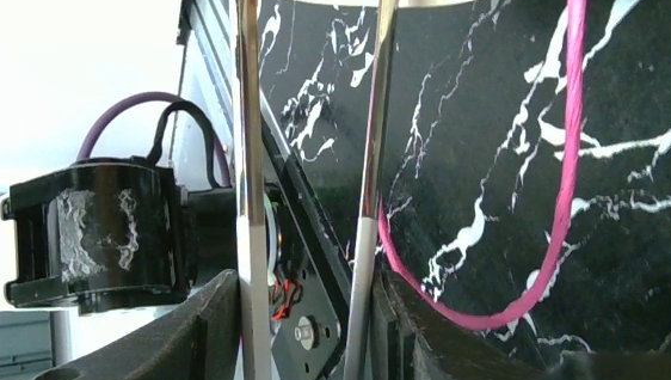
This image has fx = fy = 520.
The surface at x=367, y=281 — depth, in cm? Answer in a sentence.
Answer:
I'd estimate 13.5 centimeters.
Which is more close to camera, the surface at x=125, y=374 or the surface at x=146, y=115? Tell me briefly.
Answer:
Going with the surface at x=125, y=374.
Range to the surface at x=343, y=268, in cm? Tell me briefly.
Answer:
Somewhere near 27.9 centimeters.
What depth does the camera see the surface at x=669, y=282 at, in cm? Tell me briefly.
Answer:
Approximately 12.7 centimeters.
